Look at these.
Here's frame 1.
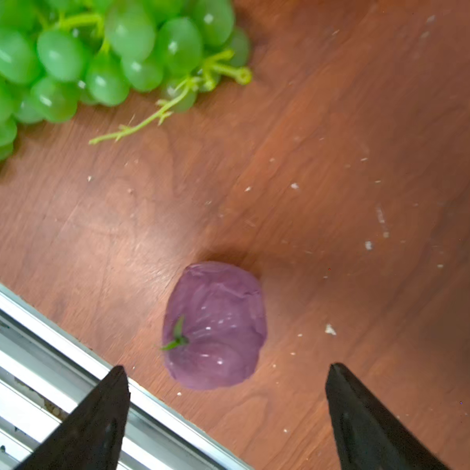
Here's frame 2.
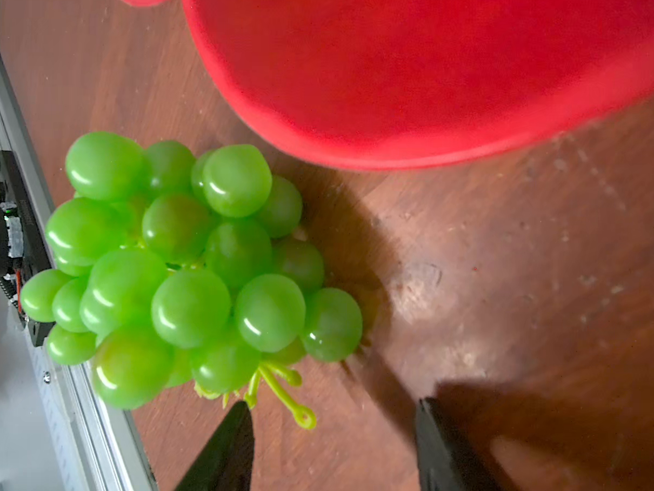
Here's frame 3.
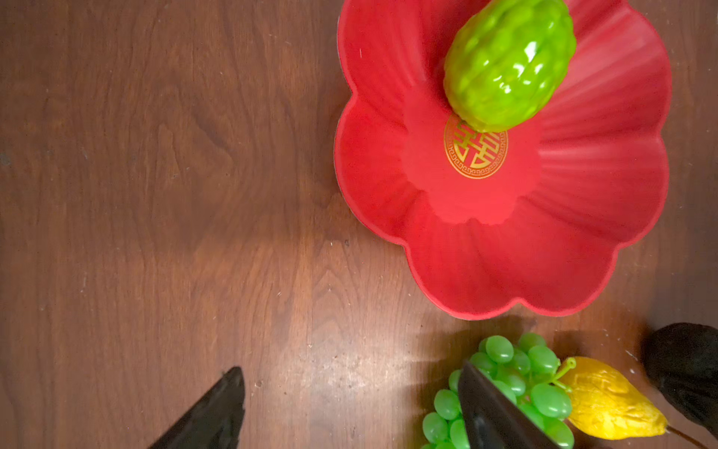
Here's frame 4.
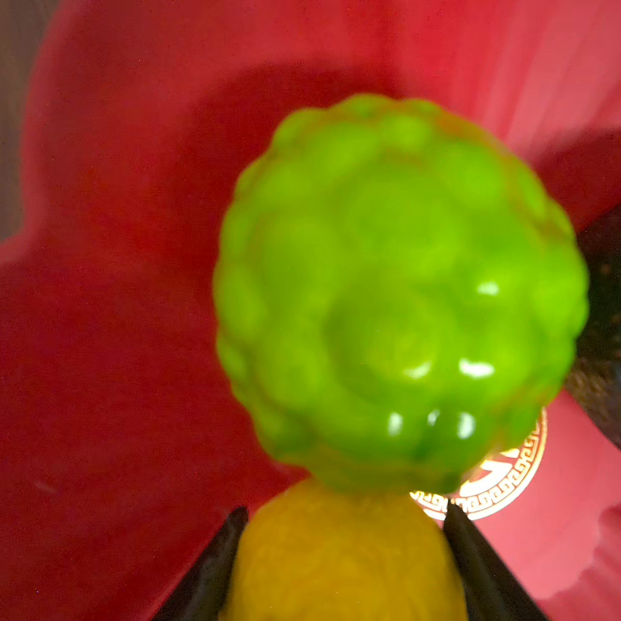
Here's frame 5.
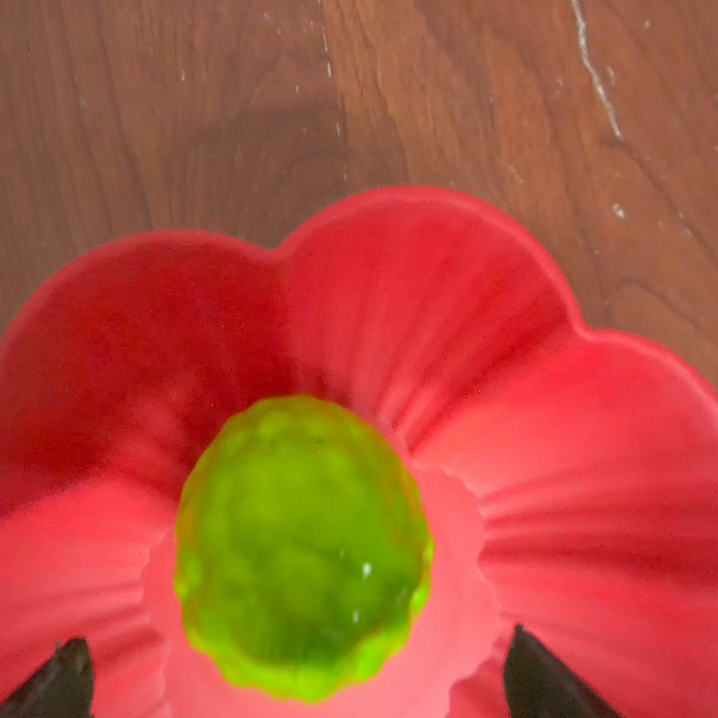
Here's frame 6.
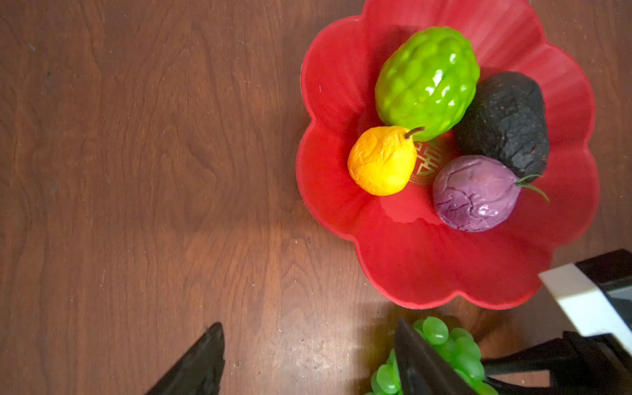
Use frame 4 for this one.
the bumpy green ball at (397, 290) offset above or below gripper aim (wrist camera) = Up by 2.6 in.
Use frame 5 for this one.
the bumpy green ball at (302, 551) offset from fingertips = Right by 0.0 in, then up by 0.5 in, then forward by 0.5 in.
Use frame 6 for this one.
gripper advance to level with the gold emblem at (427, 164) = 5.7 in.
